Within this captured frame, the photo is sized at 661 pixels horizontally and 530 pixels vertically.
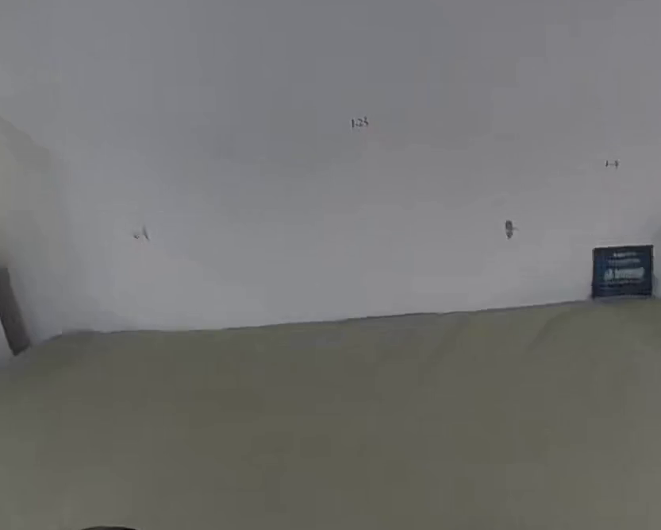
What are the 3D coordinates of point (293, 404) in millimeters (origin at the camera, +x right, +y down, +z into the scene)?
(-66, 234, 741)

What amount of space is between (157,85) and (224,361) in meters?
0.721

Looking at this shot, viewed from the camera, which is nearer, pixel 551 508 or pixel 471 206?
pixel 551 508

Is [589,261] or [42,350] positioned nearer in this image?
[589,261]

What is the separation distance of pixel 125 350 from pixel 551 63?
1.270 metres

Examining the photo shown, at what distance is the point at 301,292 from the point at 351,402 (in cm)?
48.7

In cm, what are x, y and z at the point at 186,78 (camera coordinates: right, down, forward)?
(-37.9, -47.3, 107.3)

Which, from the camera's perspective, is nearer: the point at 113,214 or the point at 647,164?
the point at 647,164

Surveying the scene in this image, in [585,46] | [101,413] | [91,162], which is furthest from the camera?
[91,162]

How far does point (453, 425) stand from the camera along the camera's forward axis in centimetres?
60.7

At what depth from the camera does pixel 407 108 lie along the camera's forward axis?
100.5cm

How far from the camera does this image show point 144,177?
116.4 centimetres

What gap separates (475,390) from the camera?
2.238 ft

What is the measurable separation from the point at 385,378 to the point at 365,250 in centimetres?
40.8

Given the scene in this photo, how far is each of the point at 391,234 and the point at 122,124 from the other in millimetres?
787

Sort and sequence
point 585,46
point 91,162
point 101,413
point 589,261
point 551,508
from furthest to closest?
point 91,162
point 589,261
point 585,46
point 101,413
point 551,508

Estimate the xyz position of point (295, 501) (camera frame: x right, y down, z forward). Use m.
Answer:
(-0.053, 0.290, 0.510)

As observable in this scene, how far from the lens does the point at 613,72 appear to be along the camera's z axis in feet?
2.893

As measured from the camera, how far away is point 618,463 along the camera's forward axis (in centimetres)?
44.4

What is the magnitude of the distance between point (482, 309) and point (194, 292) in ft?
2.545

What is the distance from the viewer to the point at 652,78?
860 millimetres

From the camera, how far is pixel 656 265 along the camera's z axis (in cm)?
97.2

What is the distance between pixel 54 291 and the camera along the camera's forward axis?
4.352 ft
